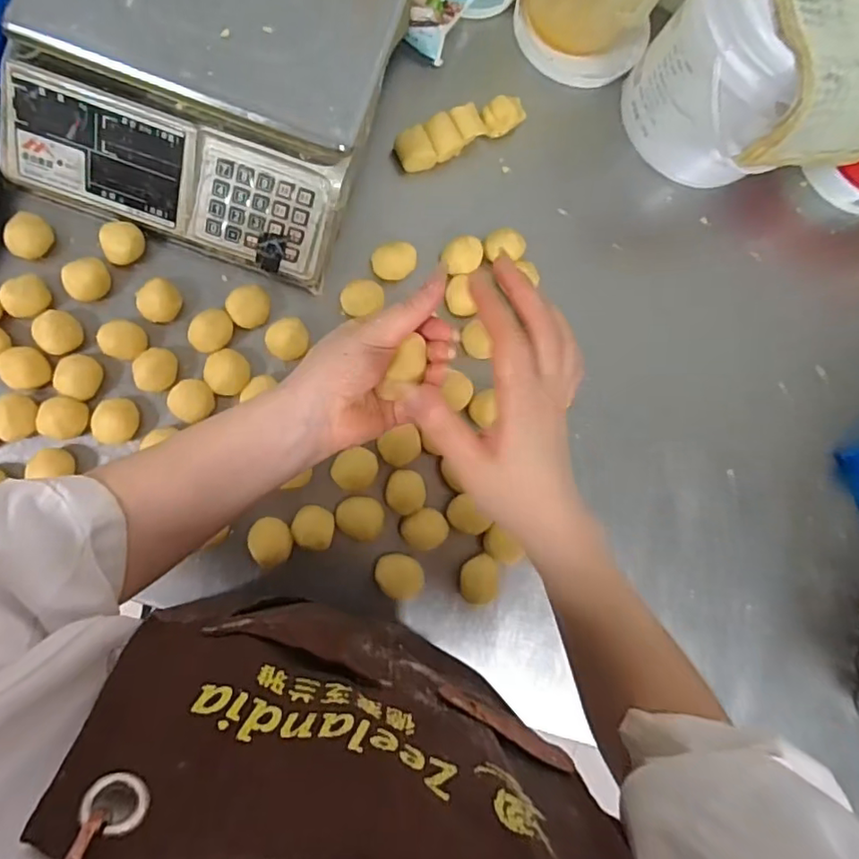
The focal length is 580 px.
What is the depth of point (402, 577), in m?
0.55
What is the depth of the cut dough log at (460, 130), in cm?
64.2
